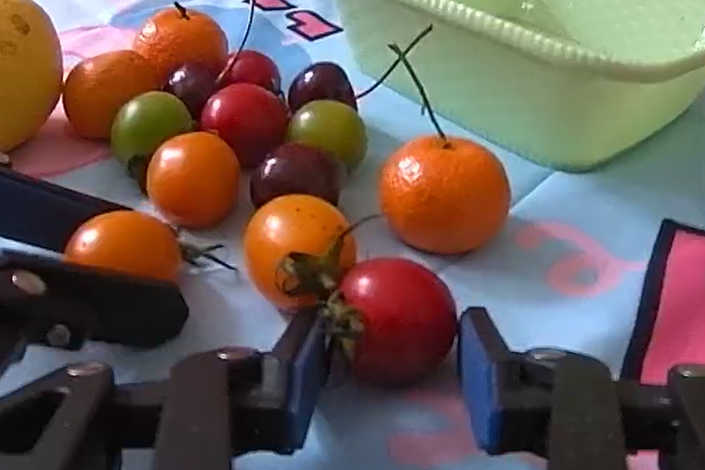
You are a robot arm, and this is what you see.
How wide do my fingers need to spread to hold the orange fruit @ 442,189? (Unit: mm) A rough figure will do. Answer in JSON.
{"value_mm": 39}

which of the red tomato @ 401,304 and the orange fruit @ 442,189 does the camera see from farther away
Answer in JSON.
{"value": "orange fruit"}

